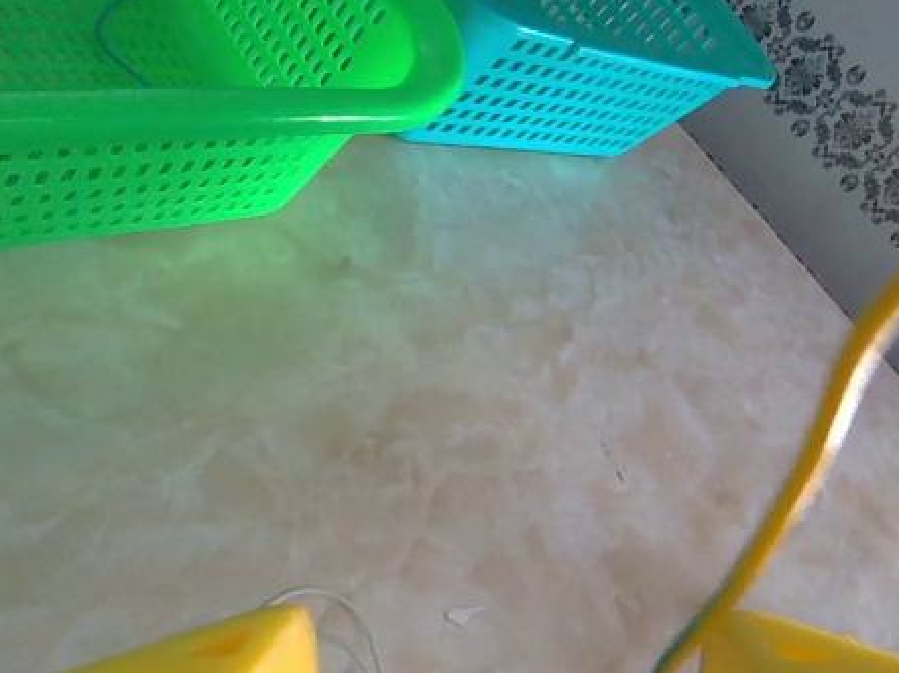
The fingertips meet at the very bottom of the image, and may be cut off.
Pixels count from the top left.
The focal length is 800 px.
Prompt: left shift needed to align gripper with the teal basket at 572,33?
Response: No.

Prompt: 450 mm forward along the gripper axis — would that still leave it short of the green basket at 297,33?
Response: No.

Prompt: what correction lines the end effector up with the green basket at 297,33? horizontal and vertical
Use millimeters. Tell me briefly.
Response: Jog 89 mm to the left and 47 mm up.

